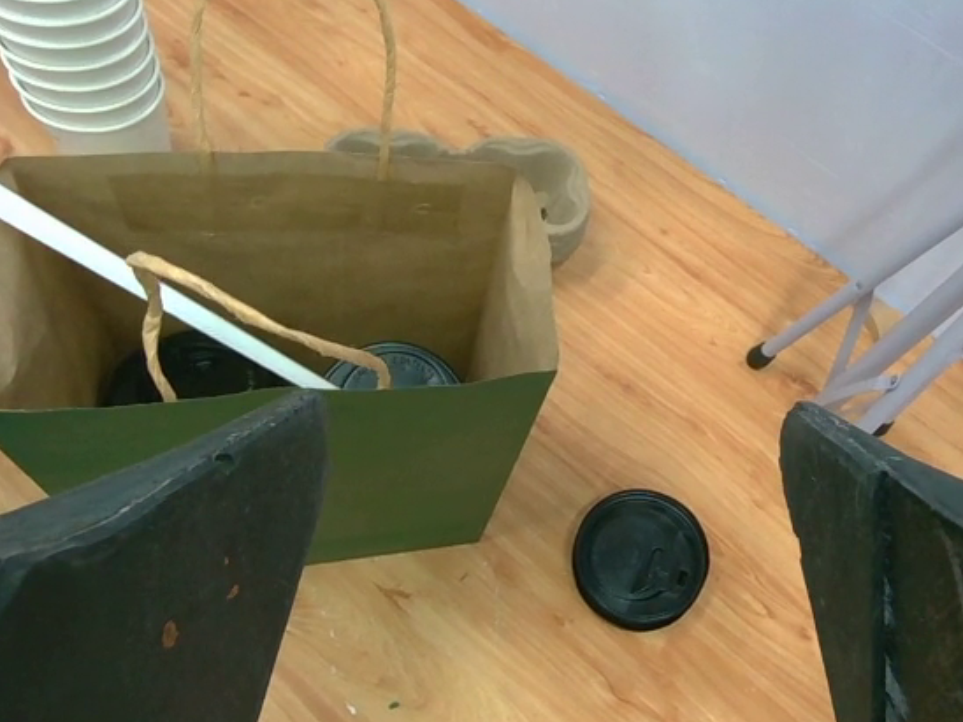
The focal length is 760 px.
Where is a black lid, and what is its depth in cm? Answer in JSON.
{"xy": [638, 557], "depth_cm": 52.4}
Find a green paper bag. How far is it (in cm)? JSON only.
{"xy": [380, 250], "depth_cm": 39.5}
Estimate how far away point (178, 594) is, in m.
0.094
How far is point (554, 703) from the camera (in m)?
0.486
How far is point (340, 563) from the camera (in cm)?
49.9
